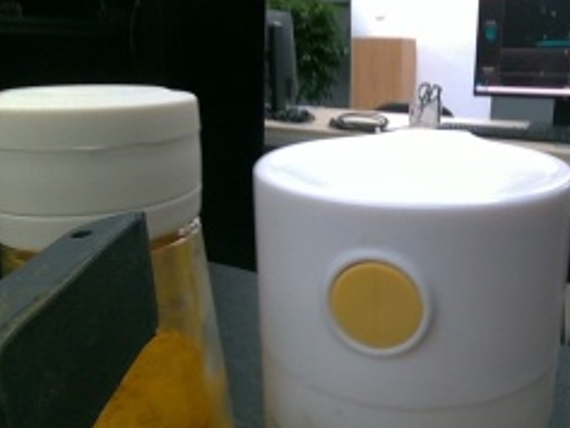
[request] What's the grasp width for the round yellow button (millimeters)?
[reply] 17 millimetres
[request] How far into the scene is the round yellow button, counting from the camera (millimeters)?
[reply] 88 millimetres
